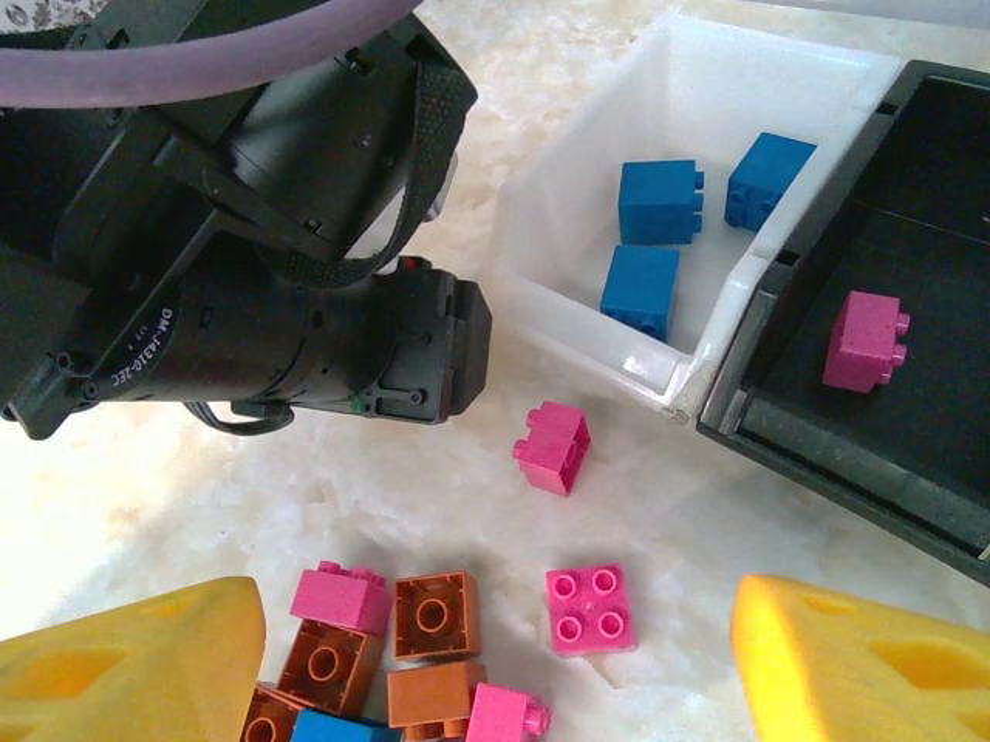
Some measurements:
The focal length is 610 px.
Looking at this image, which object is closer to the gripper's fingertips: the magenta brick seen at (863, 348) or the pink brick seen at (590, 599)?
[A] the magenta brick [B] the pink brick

B

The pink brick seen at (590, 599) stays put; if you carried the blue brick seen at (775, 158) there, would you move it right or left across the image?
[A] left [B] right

A

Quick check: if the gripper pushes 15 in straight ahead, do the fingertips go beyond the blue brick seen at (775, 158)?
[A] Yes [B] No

A

